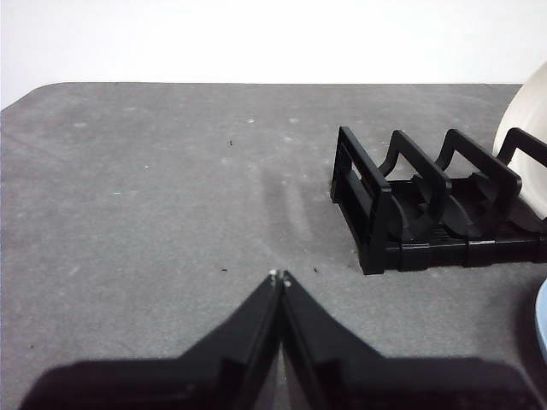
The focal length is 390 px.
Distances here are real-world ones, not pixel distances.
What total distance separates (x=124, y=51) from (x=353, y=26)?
16.14 inches

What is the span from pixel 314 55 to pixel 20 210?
554 millimetres

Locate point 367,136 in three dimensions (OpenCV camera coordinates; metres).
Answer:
(0.121, -0.096, 0.536)

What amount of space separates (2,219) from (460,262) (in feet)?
1.290

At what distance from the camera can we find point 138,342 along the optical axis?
244 millimetres

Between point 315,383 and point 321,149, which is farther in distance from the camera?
point 321,149

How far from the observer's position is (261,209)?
1.226 feet

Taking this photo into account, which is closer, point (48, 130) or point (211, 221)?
point (211, 221)

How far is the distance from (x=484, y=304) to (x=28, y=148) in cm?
50.3

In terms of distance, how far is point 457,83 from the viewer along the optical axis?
783 millimetres

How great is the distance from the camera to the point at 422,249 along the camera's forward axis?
29.9cm

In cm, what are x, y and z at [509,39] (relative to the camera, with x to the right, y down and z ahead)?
(44.1, -31.9, 74.7)

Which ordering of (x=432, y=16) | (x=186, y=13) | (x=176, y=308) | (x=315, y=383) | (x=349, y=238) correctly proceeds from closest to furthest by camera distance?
(x=315, y=383)
(x=176, y=308)
(x=349, y=238)
(x=186, y=13)
(x=432, y=16)

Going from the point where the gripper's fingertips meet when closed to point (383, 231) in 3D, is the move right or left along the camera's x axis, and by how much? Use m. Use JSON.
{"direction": "right", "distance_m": 0.076}

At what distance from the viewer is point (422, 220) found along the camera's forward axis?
0.300 metres

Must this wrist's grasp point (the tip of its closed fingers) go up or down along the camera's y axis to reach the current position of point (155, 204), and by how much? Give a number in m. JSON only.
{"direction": "up", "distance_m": 0.028}

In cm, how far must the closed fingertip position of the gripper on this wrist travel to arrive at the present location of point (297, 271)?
17.4

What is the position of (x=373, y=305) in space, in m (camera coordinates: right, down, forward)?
(0.067, 0.072, 0.278)

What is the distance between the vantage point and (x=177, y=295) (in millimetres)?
278

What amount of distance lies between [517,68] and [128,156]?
29.98 inches

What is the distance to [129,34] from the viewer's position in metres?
0.673

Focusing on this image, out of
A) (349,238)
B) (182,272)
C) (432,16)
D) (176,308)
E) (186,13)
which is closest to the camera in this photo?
(176,308)

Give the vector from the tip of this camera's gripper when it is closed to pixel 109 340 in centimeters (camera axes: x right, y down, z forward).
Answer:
(-10.6, 5.8, 11.2)

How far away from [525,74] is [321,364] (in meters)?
0.920

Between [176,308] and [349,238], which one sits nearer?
[176,308]

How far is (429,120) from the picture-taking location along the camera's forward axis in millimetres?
592

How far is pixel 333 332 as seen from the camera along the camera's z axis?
0.089 m
